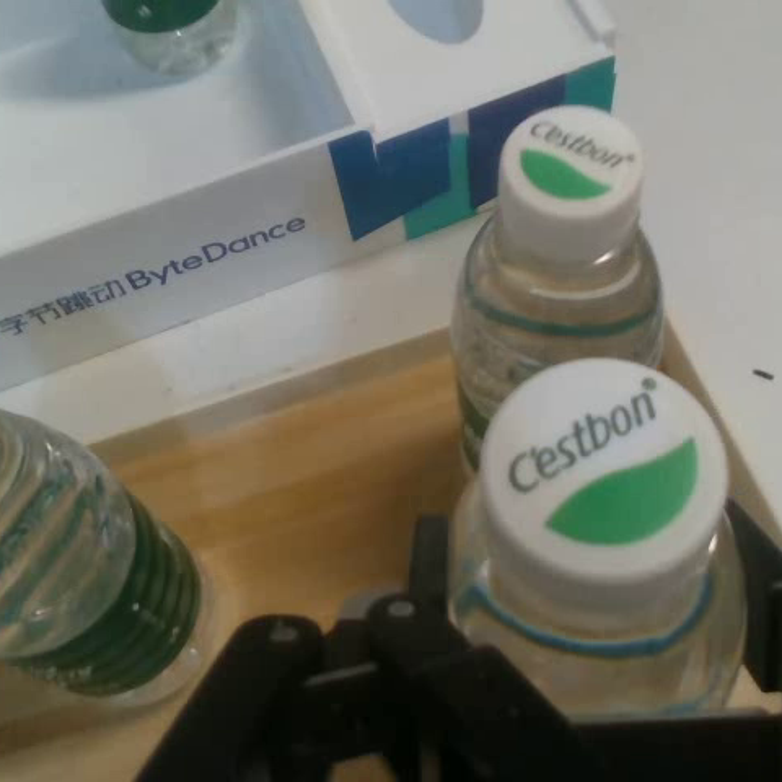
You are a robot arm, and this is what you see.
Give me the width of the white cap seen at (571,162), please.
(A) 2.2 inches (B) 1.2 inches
B
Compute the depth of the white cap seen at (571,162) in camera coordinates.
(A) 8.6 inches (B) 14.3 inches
A
